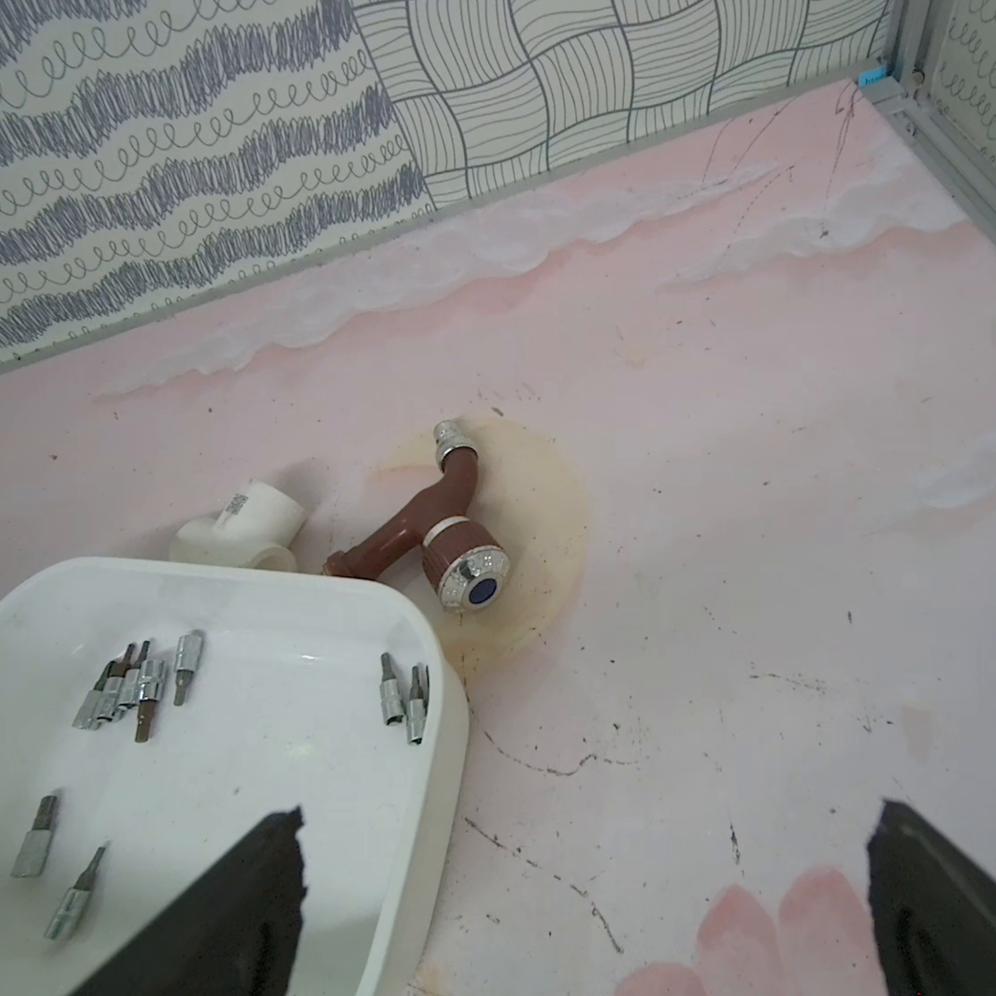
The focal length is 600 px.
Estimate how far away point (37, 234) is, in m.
0.447
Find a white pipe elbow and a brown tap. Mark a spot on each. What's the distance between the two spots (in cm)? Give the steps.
White pipe elbow: pixel (240, 528), depth ≈ 32.1 cm
Brown tap: pixel (442, 528), depth ≈ 29.9 cm
Difference in the image plane ≈ 11.3 cm
Depth difference = 32.1 - 29.9 = 2.2 cm
Straight-line distance = √(difference in the image plane² + depth difference²) = √(11.3² + 2.2²) = 11.5 cm
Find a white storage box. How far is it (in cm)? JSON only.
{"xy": [246, 762], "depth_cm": 29.4}
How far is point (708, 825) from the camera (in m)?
0.247
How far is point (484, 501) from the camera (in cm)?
34.2
